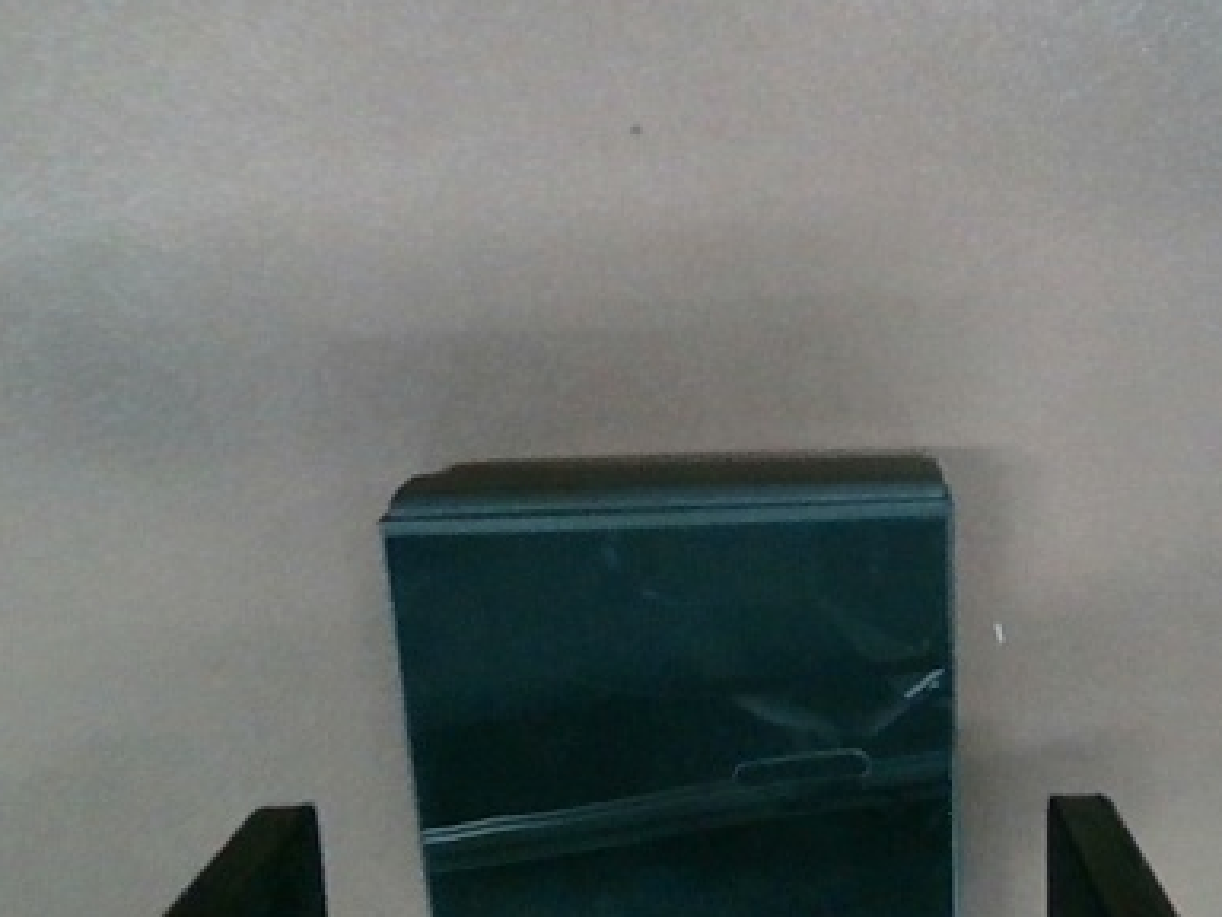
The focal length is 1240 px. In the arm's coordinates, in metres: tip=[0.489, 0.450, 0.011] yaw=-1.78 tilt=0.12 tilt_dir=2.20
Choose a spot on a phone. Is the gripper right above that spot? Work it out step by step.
Phone: pixel (669, 762)
Where the gripper would land: (686, 822)
Offset right in the picture ≈ -0.001 m
Offset up in the picture ≈ 0.011 m
Picture right, in the arm's axes = (cos(yaw), sin(yaw)) = (cos(-1.78), sin(-1.78)) = (-0.208, -0.978)
Picture up, in the arm's axes = (-sin(yaw), cos(yaw)) = (0.978, -0.208)
Move = offset right * picture right + offset up * picture up = -0.001 * (-0.208, -0.978) + 0.011 * (0.978, -0.208) = (0.011, -0.001) m
Target = tip + move = (0.489, 0.450) + (0.011, -0.001) = (0.500, 0.449) m
Length of the move = sqrt(0.011^2 + (-0.001)^2) = 0.011 m
Lined up (within 0.02 m)? 0.011 < 0.02, so yes
